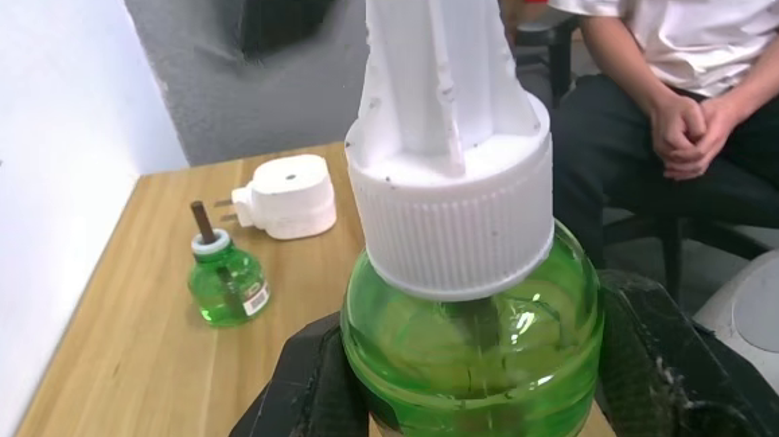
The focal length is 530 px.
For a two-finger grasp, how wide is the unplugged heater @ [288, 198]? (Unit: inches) 3.0 inches
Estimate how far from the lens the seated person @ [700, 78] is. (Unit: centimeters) 85.2 centimeters
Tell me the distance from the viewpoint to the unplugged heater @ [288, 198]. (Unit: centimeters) 37.6 centimeters
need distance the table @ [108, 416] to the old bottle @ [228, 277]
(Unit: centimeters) 9.7 centimeters
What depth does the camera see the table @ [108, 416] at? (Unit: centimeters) 27.9 centimeters
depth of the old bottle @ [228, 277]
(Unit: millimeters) 314 millimeters
